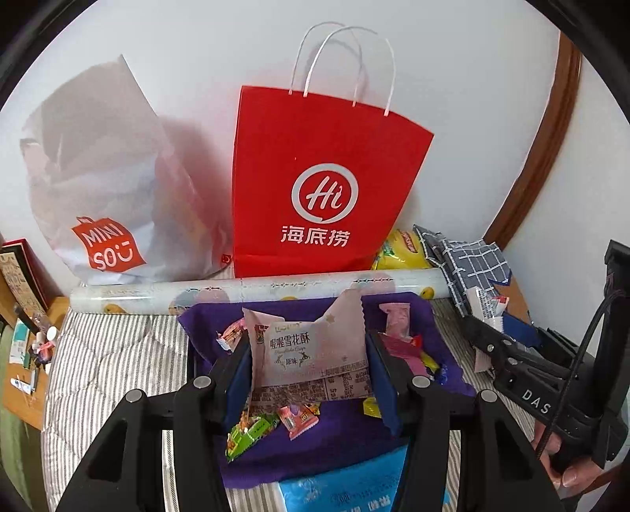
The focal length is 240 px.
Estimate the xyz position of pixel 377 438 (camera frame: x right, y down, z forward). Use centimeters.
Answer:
(7.6, 18.7, 22.1)

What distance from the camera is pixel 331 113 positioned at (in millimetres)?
210

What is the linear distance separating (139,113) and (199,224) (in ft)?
0.56

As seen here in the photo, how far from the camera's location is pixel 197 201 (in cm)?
29.2

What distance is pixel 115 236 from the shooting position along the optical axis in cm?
21.5

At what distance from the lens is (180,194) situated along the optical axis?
25.1 cm

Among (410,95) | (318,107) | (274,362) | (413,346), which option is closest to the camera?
(274,362)

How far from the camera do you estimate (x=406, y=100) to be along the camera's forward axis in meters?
0.29

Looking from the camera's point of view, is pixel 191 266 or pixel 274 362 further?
pixel 191 266

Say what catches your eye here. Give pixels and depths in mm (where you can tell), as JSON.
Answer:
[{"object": "pale pink snack packet", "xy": [311, 346], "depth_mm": 99}, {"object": "white Miniso bag", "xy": [102, 189]}, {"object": "paper roll", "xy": [256, 291], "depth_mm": 300}, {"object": "red paper bag", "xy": [327, 189], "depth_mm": 280}, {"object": "blue tissue pack", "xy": [346, 488]}]

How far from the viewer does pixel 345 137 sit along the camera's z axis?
0.23 metres

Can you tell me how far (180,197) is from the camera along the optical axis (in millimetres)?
251

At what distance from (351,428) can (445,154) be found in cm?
48.3

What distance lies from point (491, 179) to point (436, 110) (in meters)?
0.26

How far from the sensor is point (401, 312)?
1.118 feet

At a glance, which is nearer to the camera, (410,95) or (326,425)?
(326,425)

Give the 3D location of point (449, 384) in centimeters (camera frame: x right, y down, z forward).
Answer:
(18.5, 14.7, 26.0)

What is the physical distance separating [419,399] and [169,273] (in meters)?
0.31
